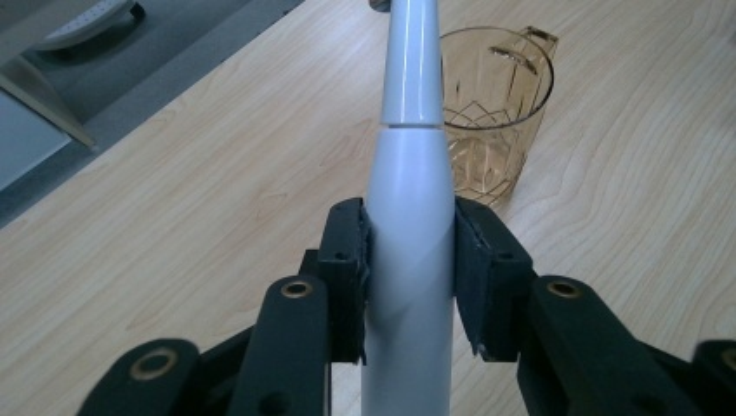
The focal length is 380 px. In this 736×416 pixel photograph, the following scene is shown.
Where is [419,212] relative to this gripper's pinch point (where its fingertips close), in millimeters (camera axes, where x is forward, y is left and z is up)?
(-23, -3, 6)

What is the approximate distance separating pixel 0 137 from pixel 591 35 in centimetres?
148.0

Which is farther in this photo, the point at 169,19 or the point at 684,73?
the point at 169,19

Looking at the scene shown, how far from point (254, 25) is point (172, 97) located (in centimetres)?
41.0

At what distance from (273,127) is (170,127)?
0.365 ft

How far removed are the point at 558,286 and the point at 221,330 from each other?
0.25 m

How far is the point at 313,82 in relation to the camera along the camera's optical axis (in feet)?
1.21

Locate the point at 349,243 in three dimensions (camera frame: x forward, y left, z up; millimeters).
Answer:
(82, 4, -8)

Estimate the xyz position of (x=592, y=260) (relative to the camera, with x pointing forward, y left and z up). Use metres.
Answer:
(0.247, -0.148, -0.035)

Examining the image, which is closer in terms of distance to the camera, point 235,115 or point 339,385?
point 339,385

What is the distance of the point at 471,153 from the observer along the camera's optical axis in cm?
21.1

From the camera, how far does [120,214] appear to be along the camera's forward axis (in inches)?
13.19

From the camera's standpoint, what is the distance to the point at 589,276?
0.797 ft

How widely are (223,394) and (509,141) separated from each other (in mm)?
182

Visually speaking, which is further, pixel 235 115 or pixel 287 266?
pixel 235 115

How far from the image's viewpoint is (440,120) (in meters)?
0.09

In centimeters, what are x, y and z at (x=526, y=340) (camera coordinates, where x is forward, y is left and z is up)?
(7.3, -3.1, -2.6)

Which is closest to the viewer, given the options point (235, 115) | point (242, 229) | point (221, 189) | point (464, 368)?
point (464, 368)

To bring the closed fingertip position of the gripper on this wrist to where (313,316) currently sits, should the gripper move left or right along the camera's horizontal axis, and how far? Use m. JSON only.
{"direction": "left", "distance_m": 0.019}

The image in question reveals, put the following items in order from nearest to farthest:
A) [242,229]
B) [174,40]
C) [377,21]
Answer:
[242,229] → [377,21] → [174,40]

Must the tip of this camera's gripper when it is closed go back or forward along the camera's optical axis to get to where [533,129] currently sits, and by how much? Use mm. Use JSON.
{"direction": "forward", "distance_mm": 89}

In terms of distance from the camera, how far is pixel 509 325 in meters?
0.08

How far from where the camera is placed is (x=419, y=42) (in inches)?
3.67

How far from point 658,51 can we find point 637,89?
4.8 cm

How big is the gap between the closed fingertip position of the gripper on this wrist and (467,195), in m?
0.15

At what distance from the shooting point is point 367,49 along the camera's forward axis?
0.38m

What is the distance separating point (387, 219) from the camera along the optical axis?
3.64 inches
